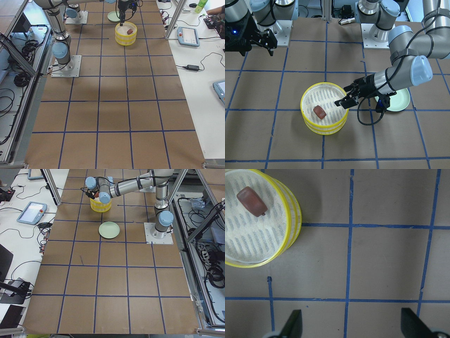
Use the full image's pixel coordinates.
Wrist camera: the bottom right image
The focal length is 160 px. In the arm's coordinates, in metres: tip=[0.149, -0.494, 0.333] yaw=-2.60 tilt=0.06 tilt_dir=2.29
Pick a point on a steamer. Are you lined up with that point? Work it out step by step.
Steamer: at (292, 221)
Spot straight below the gripper: (341, 255)
Error right in the picture ~ -0.113 m
Error up in the picture ~ 0.097 m
Picture right, in the arm's axes = (cos(yaw), sin(yaw)) = (cos(-2.60), sin(-2.60)) = (-0.857, -0.516)
Picture up, in the arm's axes = (-sin(yaw), cos(yaw)) = (0.516, -0.857)
Move = error right * picture right + error up * picture up = -0.113 * (-0.857, -0.516) + 0.097 * (0.516, -0.857) = (0.147, -0.025) m
Goal = tip + move = (0.149, -0.494) + (0.147, -0.025) = (0.296, -0.519) m
Distance to move = sqrt(0.147**2 + (-0.025)**2) = 0.149 m
Lined up (within 0.02 m)? 0.149 >= 0.02, so no
